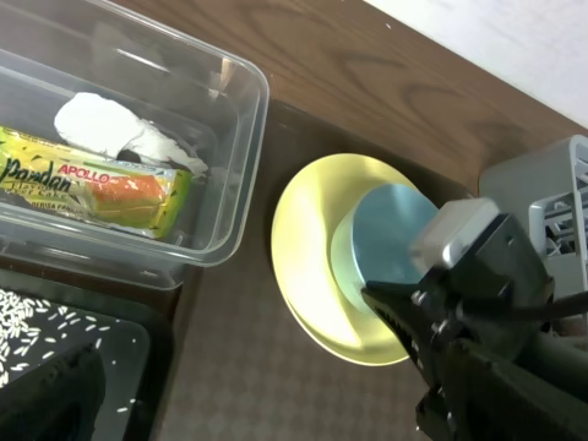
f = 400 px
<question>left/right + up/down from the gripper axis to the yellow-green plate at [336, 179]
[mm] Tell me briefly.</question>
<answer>Shift 58mm to the right and 55mm down.</answer>
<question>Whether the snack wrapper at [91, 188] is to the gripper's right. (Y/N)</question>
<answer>N</answer>
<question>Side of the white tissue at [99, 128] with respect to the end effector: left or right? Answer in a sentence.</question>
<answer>Relative to my fingers, the white tissue at [99, 128] is on my left.</answer>
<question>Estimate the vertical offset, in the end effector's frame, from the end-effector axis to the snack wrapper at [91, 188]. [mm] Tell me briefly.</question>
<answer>Move the gripper 27mm down.</answer>
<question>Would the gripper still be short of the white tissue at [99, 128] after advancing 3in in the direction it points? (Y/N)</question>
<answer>Y</answer>
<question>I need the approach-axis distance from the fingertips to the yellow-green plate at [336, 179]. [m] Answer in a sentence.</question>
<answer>The forward distance from the fingertips along the tool axis to the yellow-green plate at [336, 179] is 0.276m.</answer>
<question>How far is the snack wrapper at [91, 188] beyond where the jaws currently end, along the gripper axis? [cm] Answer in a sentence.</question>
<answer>The approach-axis offset between the TCP and the snack wrapper at [91, 188] is 18.3cm.</answer>
